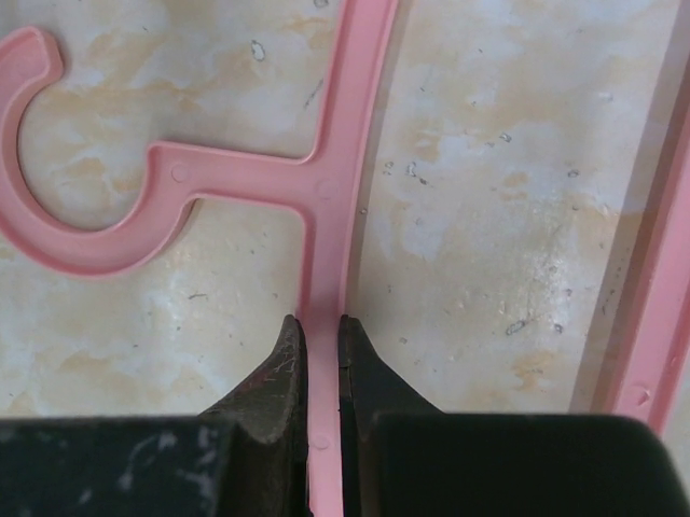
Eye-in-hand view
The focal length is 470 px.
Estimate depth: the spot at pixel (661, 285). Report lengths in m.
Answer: 0.136 meters
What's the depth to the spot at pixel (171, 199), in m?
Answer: 0.151 meters
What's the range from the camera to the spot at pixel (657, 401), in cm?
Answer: 14.3 centimeters
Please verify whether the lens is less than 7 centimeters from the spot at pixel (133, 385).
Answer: no
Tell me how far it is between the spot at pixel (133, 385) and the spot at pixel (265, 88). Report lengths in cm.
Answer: 11.3 centimeters
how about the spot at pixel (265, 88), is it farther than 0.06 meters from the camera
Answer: yes
